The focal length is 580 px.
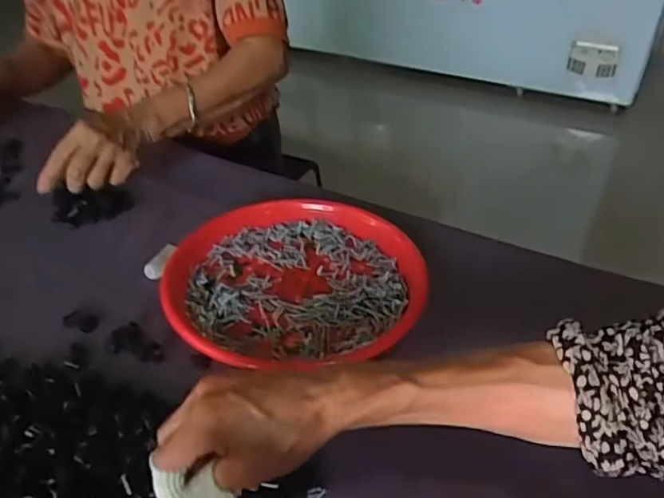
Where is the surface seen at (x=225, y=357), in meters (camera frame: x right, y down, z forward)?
(-0.084, 0.085, 0.458)

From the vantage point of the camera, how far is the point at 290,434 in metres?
0.324

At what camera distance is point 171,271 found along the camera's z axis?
1.764 ft

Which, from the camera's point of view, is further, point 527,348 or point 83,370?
point 83,370

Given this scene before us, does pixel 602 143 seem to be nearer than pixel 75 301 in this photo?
No

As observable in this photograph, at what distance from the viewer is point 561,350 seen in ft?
1.131

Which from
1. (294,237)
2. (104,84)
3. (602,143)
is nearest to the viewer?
(294,237)

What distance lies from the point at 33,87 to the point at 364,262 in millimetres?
609

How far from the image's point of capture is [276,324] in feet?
1.682

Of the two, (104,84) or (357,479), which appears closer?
(357,479)

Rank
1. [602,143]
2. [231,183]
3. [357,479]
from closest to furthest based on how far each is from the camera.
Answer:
[357,479] → [231,183] → [602,143]

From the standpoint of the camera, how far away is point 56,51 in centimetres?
86.6

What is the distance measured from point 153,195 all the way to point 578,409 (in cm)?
53.5

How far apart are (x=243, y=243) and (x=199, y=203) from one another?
0.125m

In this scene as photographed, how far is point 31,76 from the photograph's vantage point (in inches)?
33.91

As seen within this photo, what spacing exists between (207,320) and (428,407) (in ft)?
0.756

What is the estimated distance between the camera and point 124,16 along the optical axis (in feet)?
2.496

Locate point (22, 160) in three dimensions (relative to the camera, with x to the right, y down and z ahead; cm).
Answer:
(-40.5, -11.6, 76.0)

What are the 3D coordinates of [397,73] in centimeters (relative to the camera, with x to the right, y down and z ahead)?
(26.9, -71.8, 236.9)

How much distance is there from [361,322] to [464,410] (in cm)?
18.0

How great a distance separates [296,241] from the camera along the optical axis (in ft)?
2.023

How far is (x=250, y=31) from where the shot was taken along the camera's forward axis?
71.2 centimetres

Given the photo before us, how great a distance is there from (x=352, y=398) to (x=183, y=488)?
11.5cm
